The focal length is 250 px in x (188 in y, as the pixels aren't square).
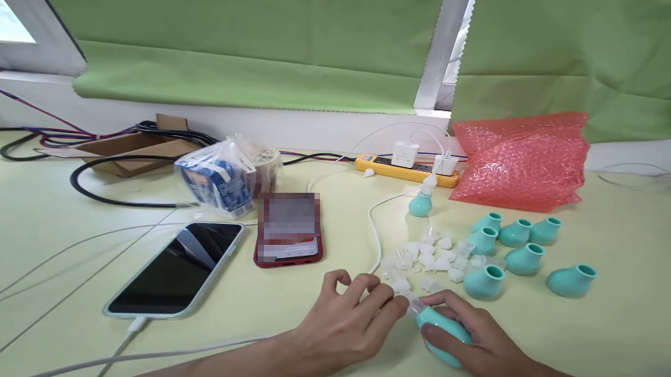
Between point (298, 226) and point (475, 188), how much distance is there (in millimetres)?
316

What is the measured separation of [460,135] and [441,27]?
10.51 inches

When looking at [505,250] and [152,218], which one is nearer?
[505,250]

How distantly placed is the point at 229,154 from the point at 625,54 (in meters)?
0.79

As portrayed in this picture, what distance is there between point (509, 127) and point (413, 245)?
0.39 m

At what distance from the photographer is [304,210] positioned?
0.39 metres

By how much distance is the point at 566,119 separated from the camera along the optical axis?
0.41 meters

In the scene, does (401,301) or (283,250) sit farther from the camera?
(283,250)

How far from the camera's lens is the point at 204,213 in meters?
0.39

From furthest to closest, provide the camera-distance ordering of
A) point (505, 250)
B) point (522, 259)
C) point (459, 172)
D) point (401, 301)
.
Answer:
point (459, 172)
point (505, 250)
point (522, 259)
point (401, 301)

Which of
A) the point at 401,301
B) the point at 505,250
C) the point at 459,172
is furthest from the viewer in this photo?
the point at 459,172

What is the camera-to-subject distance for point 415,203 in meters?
0.38

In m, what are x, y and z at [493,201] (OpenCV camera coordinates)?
(0.285, 0.032, 0.406)

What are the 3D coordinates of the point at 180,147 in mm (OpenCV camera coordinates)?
(-284, -99, 525)

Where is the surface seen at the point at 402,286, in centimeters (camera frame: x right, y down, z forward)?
(7.4, 14.5, 25.8)

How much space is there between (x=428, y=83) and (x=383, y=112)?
13.3 centimetres

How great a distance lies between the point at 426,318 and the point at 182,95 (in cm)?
67.9

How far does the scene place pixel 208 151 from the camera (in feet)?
1.15

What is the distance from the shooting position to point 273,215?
39.0 centimetres

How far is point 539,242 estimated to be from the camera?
314mm

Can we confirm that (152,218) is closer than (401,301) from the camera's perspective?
No

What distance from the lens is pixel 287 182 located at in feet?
1.60

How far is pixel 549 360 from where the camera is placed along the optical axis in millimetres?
186
